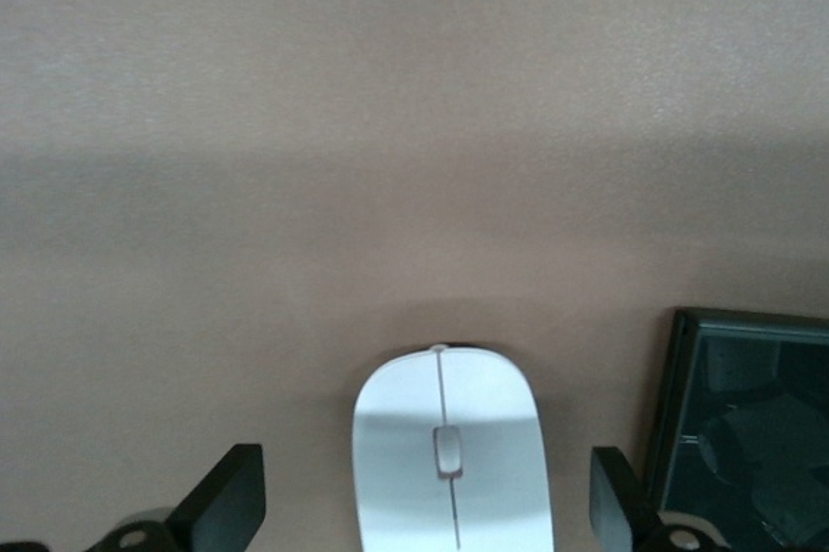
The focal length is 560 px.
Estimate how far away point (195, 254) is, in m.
0.165
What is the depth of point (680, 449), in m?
0.165
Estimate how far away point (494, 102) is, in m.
0.157
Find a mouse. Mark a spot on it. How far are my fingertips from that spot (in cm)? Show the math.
Where the fingertips would meet: pixel (427, 477), depth ≈ 16.4 cm
Mouse: pixel (449, 460), depth ≈ 15.9 cm
Ahead = object depth − fingertip depth = 15.9 − 16.4 = -0.5 cm
Right of the fingertips ≈ 0.7 cm
Down from the fingertips ≈ -0.7 cm
Total distance = √(ahead² + right² + down²) = √((-0.5)² + 0.7² + (-0.7)²) = 1.1 cm
